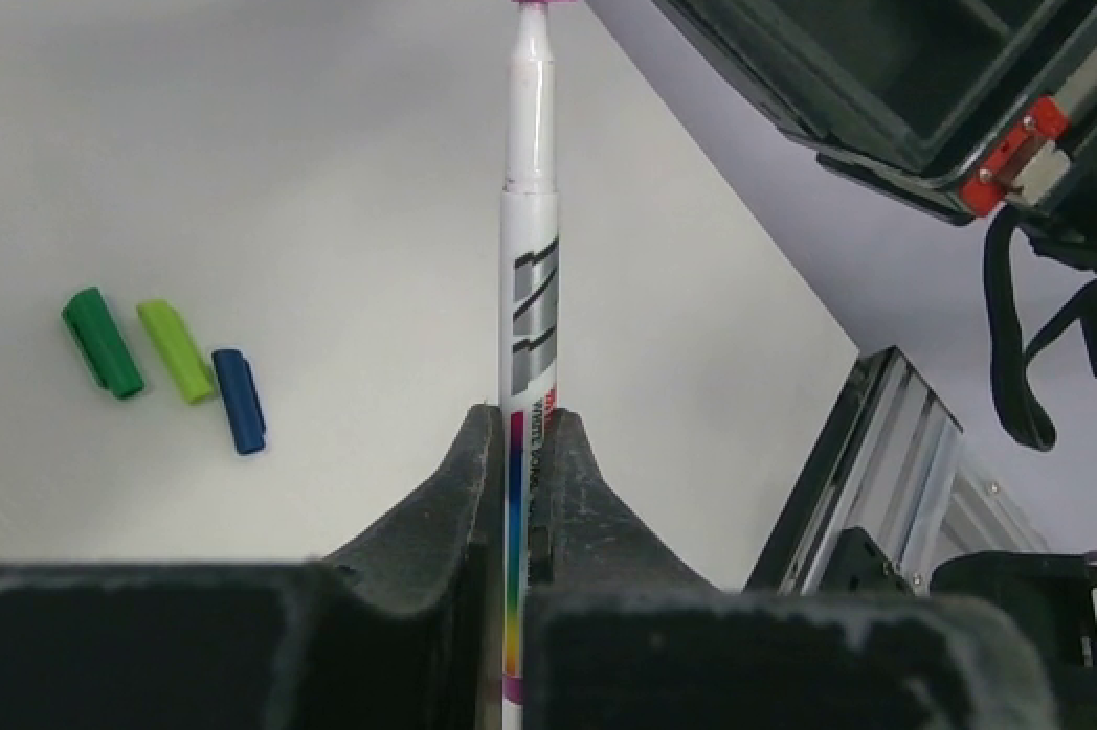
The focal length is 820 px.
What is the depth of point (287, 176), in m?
0.380
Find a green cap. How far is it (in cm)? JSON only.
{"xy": [166, 329], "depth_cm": 31.0}
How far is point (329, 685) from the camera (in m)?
0.040
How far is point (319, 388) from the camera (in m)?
0.346
